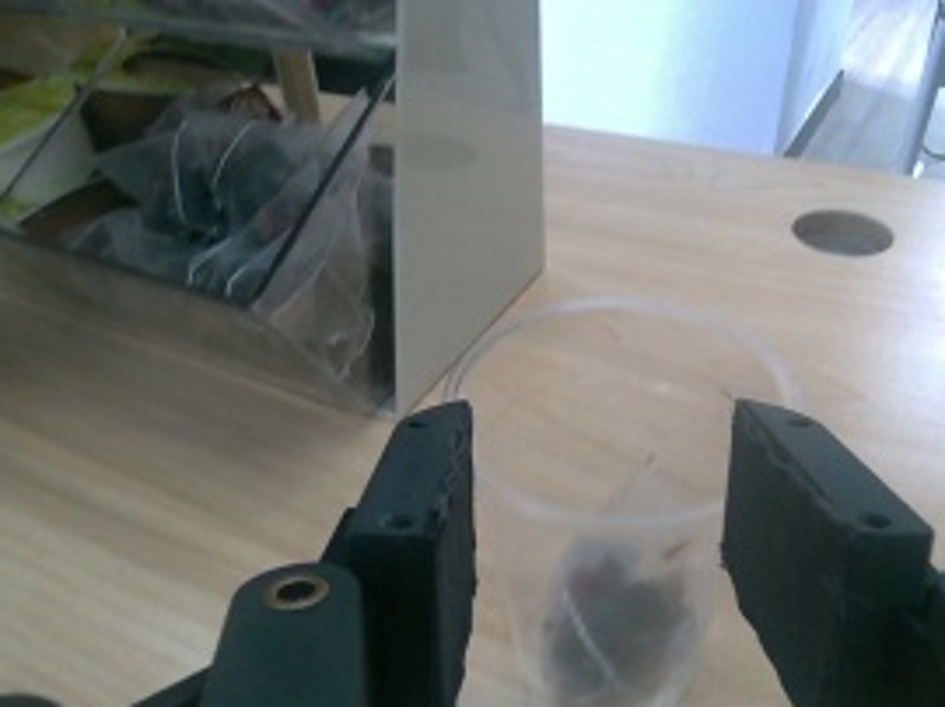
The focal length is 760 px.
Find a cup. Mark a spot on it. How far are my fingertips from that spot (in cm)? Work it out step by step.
Where the fingertips would meet: pixel (598, 463), depth ≈ 11.2 cm
Cup: pixel (603, 383), depth ≈ 18.5 cm
Forward = object depth − fingertip depth = 18.5 − 11.2 = 7.3 cm
Right of the fingertips ≈ 0.7 cm
Down from the fingertips ≈ -1.5 cm
Distance = √(forward² + right² + down²) = √(7.3² + 0.7² + (-1.5)²) = 7.5 cm
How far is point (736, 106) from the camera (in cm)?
177.2
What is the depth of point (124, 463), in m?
0.278
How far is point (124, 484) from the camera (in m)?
0.270
